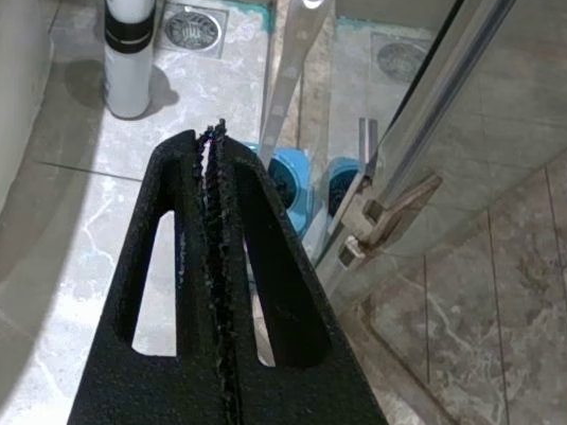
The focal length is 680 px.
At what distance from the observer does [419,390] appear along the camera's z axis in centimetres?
75.4

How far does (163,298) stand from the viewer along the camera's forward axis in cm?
74.3

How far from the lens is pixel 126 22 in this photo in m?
0.74

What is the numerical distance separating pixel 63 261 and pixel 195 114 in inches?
10.83

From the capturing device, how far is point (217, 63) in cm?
97.8

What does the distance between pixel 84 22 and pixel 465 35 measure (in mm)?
717

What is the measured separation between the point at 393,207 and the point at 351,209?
0.162 ft

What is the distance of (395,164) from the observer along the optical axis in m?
0.47

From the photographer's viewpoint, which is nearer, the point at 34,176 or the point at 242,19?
the point at 34,176

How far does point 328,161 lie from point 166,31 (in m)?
0.46

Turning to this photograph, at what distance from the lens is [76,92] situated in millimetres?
886

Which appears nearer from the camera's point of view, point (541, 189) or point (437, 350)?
point (437, 350)

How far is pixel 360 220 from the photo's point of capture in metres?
0.53

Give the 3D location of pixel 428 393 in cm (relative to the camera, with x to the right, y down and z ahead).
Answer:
(14.3, 18.7, 76.0)

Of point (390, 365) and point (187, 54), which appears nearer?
point (390, 365)

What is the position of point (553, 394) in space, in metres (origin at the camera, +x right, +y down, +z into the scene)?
(0.273, 0.190, 0.793)

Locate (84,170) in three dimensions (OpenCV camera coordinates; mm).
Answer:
(-250, -52, 829)

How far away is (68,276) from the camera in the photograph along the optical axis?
2.476ft

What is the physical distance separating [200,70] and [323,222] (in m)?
0.42

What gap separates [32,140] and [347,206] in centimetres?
47.4

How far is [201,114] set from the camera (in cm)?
91.6
